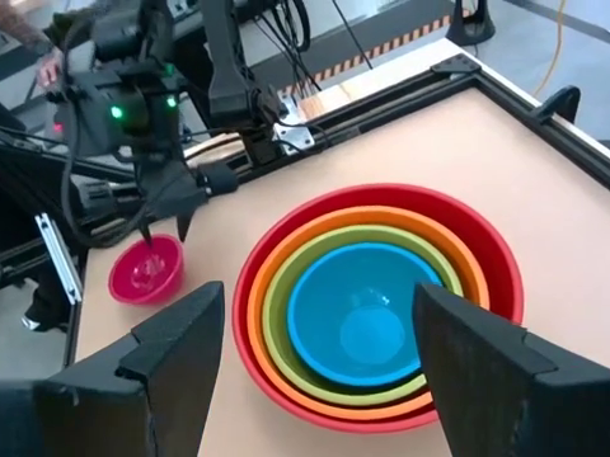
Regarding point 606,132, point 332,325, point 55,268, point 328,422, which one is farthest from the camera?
point 606,132

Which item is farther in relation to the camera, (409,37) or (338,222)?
(409,37)

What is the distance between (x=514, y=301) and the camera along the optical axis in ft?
1.132

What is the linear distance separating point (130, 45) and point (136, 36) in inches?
0.42

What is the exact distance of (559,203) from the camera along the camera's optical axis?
532 mm

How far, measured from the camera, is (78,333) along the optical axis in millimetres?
604

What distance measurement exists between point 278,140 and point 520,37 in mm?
2220

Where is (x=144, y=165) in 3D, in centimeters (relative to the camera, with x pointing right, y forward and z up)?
(-18.2, 45.0, 7.1)

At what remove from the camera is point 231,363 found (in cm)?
50.1

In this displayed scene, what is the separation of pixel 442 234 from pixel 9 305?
243.1 centimetres

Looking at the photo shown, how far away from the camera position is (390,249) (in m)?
0.449

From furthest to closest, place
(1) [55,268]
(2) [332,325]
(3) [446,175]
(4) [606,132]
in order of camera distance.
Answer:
1. (4) [606,132]
2. (1) [55,268]
3. (3) [446,175]
4. (2) [332,325]

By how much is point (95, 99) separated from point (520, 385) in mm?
409

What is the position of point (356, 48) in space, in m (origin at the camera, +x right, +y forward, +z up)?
(0.329, 2.719, 1.176)

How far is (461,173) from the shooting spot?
2.003ft

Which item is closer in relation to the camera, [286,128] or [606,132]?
[286,128]

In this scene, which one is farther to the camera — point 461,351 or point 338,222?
point 338,222

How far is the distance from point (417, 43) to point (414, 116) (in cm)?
214.6

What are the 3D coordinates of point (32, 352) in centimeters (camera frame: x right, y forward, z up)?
(-127.8, 180.2, -58.1)

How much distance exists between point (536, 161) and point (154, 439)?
637 mm

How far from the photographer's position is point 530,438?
2.47 inches

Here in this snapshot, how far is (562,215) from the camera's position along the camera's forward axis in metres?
0.521

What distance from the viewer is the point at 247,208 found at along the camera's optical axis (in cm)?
68.4
